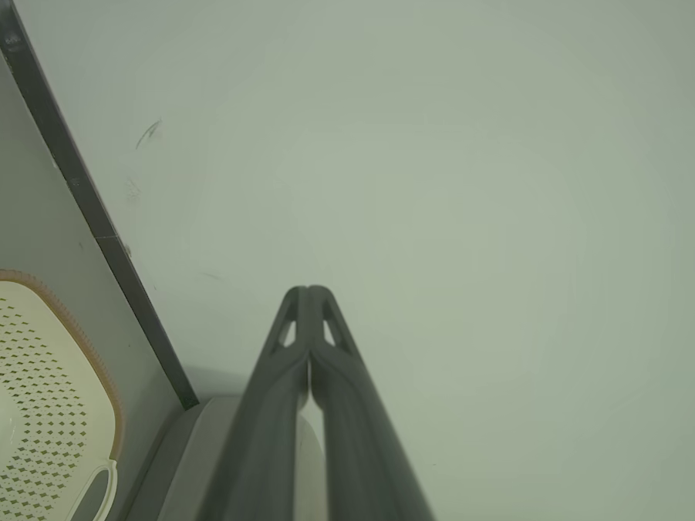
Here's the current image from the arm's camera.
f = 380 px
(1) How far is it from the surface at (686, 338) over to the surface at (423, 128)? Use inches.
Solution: It comes to 22.9 in.
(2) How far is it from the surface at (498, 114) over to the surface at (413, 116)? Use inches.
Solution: It comes to 4.2 in.
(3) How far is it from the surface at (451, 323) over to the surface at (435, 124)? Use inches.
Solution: It comes to 13.5 in.
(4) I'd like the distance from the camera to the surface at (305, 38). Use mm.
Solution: The depth is 452 mm.
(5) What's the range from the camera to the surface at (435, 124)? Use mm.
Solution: The depth is 501 mm.
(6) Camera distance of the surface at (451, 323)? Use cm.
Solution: Maybe 67.7 cm.
